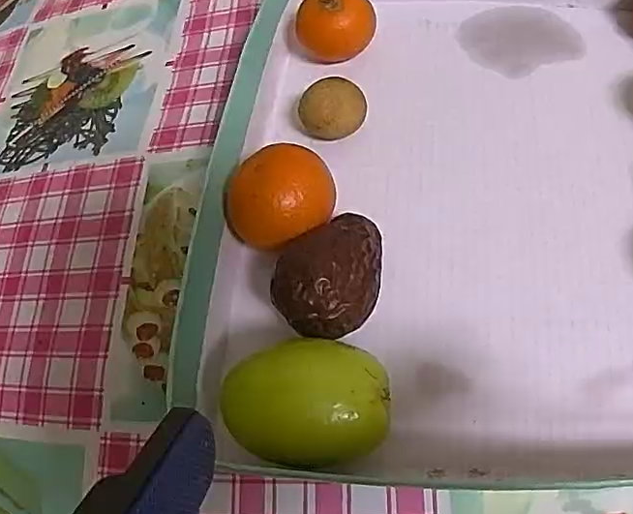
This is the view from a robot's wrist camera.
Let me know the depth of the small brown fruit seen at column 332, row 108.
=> 224 mm
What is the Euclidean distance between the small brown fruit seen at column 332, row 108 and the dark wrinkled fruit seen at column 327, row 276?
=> 76 mm
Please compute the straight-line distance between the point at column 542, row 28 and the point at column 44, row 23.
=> 304 mm
